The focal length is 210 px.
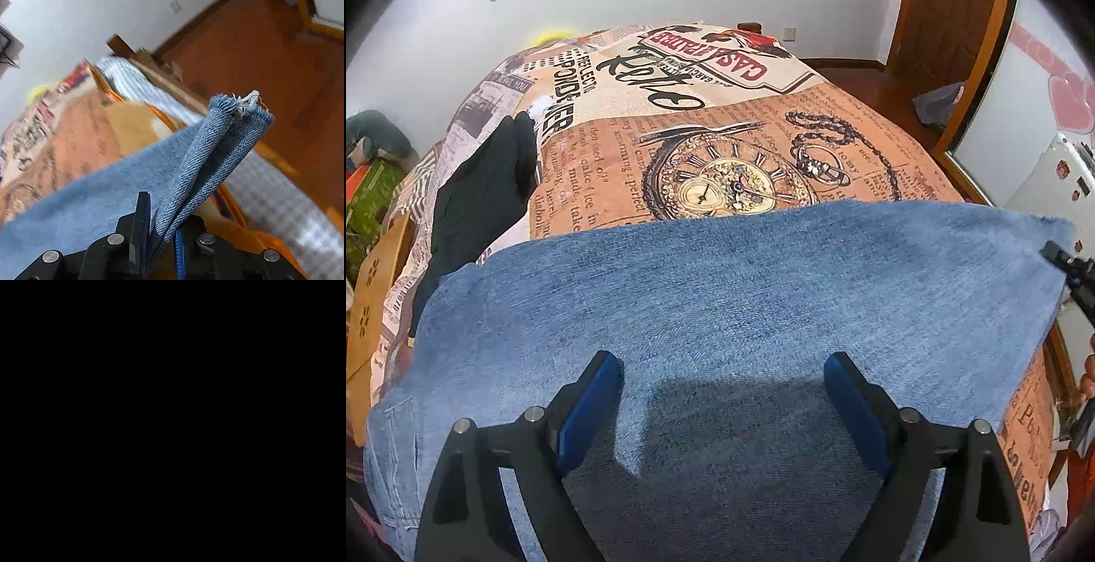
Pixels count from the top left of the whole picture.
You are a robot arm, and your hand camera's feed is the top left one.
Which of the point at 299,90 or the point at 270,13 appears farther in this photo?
the point at 270,13

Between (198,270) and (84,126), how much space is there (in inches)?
12.66

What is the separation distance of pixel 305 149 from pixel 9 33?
1.854m

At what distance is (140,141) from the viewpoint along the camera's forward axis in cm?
27.6

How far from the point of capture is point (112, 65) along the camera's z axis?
0.742 meters

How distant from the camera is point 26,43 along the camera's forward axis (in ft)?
3.592

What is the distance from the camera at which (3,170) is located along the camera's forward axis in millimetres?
625

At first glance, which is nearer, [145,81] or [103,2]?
[145,81]

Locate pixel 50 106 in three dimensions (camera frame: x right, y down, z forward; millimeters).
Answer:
(-370, -106, 548)

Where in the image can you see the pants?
[216,154]

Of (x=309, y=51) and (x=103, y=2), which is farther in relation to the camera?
(x=103, y=2)

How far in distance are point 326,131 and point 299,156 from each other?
163 mm

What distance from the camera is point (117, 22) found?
1.347 m

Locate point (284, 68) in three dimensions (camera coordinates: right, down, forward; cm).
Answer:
(57.8, -36.5, 89.7)

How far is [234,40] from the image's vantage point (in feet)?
4.046

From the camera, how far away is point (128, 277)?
0.202 ft

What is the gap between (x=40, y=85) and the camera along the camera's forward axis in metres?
1.309

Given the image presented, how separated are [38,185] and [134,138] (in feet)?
0.772
